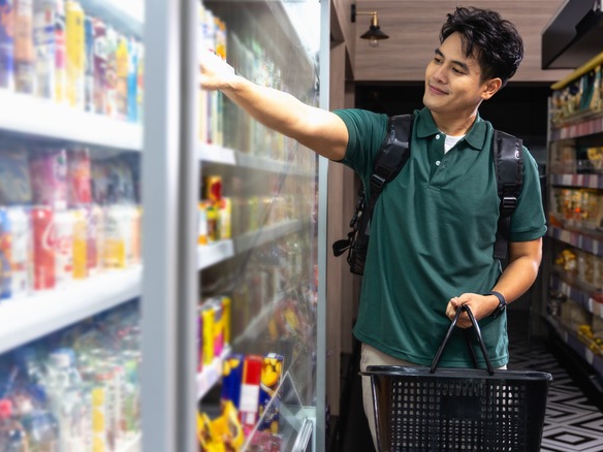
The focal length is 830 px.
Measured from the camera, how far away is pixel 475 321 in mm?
2058

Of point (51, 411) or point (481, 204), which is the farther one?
point (481, 204)

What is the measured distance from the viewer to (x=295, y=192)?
98.6 inches

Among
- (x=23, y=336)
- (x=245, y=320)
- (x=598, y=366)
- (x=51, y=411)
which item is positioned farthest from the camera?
(x=598, y=366)

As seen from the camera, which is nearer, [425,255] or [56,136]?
[56,136]

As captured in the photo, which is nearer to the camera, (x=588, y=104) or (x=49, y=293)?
(x=49, y=293)

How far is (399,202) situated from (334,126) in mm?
292

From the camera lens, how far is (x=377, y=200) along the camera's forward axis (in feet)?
7.73

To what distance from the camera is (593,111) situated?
224 inches

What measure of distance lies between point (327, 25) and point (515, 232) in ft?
4.88

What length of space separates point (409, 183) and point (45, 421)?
127 cm

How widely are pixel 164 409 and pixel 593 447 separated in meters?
3.87

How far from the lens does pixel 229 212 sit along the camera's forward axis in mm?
1580

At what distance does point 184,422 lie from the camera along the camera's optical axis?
107 cm

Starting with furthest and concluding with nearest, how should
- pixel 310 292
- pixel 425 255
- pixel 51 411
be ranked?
pixel 310 292
pixel 425 255
pixel 51 411

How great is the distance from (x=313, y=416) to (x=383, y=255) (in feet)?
3.59

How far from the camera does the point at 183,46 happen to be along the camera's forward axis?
3.45 ft

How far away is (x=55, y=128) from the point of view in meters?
1.19

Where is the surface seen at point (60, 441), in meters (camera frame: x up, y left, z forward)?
(-0.35, 0.39, 1.36)

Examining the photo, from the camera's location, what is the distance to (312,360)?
10.7 feet

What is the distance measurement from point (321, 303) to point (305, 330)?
0.56 metres

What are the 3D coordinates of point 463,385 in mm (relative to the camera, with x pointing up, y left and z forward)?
(-381, -385, 1967)

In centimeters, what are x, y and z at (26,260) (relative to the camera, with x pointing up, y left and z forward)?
(-5, 40, 122)
